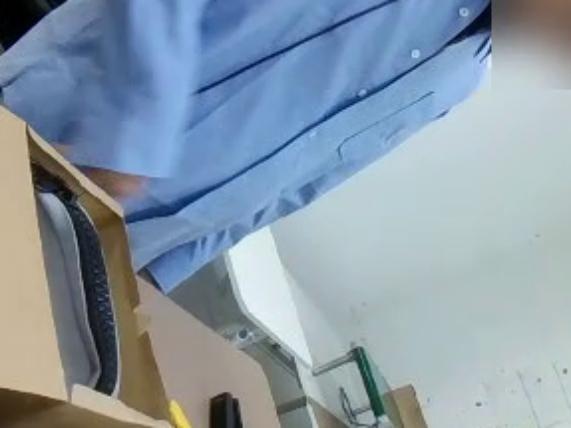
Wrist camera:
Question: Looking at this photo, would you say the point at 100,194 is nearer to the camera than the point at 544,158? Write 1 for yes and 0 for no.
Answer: 1

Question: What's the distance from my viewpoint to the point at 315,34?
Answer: 77cm

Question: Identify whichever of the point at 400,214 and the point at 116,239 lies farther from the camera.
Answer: the point at 400,214

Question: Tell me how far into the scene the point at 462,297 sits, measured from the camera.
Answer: 412cm

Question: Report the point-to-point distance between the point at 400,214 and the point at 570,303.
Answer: 115cm

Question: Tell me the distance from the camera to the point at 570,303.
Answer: 394cm

